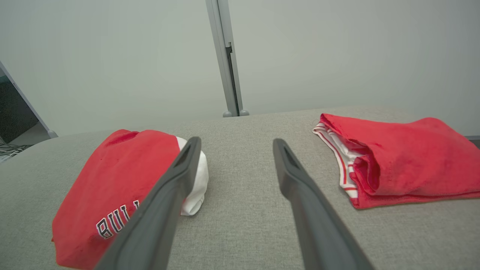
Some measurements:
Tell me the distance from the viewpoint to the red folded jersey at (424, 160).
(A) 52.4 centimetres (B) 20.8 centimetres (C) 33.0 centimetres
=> B
